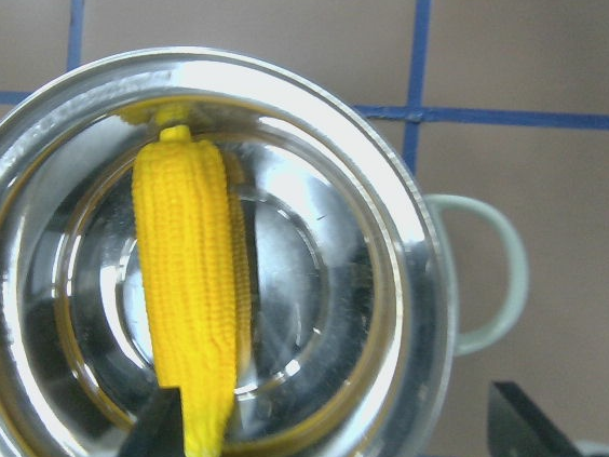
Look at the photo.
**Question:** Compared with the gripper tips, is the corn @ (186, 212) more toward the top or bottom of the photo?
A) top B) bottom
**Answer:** A

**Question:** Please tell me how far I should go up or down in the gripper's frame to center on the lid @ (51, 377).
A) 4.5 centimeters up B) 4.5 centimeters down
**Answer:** B

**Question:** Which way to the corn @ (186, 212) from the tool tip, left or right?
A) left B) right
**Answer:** A

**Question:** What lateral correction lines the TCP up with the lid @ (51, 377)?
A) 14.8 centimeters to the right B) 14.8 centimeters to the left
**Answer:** B

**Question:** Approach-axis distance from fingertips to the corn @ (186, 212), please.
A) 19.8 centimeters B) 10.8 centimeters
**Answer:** B

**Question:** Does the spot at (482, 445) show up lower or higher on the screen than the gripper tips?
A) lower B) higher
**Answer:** A

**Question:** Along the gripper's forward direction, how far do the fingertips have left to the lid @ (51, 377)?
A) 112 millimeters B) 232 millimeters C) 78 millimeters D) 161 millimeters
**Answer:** A

